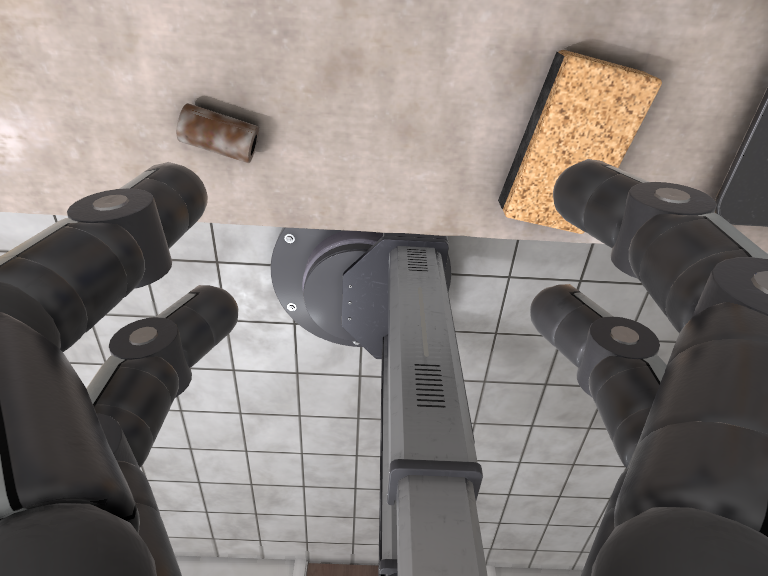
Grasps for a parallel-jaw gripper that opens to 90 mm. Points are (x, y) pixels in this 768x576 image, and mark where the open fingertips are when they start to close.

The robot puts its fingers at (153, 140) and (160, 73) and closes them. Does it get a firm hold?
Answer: No

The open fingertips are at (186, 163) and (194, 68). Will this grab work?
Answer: Yes

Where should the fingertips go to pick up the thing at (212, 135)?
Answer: [[217, 160], [227, 95]]

